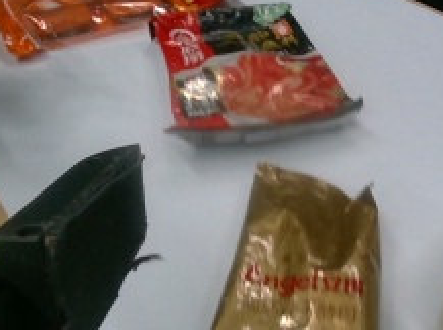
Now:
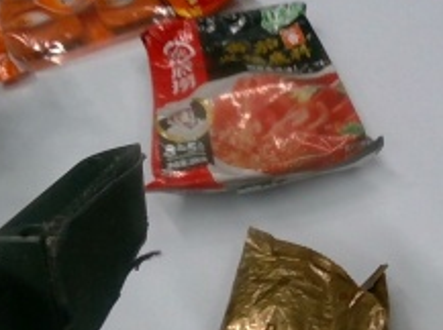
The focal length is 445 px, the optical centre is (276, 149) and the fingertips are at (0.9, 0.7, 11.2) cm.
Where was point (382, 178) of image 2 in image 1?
[360, 135]
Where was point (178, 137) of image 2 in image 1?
[194, 94]
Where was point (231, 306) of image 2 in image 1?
[249, 217]
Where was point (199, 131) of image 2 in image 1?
[211, 90]
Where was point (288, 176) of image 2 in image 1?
[285, 129]
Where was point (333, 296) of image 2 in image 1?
[331, 206]
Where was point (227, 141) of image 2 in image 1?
[235, 98]
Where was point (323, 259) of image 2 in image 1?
[320, 183]
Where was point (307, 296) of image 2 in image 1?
[311, 205]
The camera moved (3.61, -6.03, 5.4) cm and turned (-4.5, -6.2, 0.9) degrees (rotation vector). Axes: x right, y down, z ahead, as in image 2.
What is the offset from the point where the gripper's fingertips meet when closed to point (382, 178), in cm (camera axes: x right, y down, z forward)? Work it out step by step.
Match in image 1: (360, 135)
Lens distortion: small
Corrected for the turn = (360, 135) rotated by (4.5, 6.2, -0.9) degrees = (411, 97)
Shift in y = 97 - 178 = -81 px
Pixels from centre = 97 - 149 = -52 px
Depth = (focal length * move down - pixels from centre * move ahead) / shift = (445 * (-6.03) - (-52) * 5.4) / (-81) = (-2683.35 - (-280.8)) / (-81) = -2402.55 / (-81) = 29.7 cm
Right of the camera = (x - centre x) * depth / focal length = (382 - 276) * 29.7 / 445 = 7.1 cm
Down from the camera = (y - centre y) * depth / focal length = (178 - 149) * 29.7 / 445 = 1.9 cm
Offset = (right, down, depth) - fingertips = (7.1, 1.9, 29.7) - (0.9, 0.7, 11.2) = (6.2, 1.2, 18.5) cm
If I closed now, would that point be between the fingertips? no
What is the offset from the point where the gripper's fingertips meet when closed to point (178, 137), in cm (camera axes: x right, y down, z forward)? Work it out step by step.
Match in image 1: (194, 94)
Lens distortion: small
Corrected for the turn = (194, 94) rotated by (4.5, 6.2, -0.9) degrees = (241, 60)
Shift in y = 60 - 137 = -77 px
Pixels from centre = 60 - 149 = -89 px
Depth = (focal length * move down - pixels from centre * move ahead) / shift = (445 * (-6.03) - (-89) * 5.4) / (-77) = (-2683.35 - (-480.6)) / (-77) = -2202.75 / (-77) = 28.6 cm
Right of the camera = (x - centre x) * depth / focal length = (178 - 276) * 28.6 / 445 = -6.3 cm
Down from the camera = (y - centre y) * depth / focal length = (137 - 149) * 28.6 / 445 = -0.8 cm
Offset = (right, down, depth) - fingertips = (-6.3, -0.8, 28.6) - (0.9, 0.7, 11.2) = (-7.2, -1.5, 17.4) cm
If I closed now, would that point be between the fingertips? no
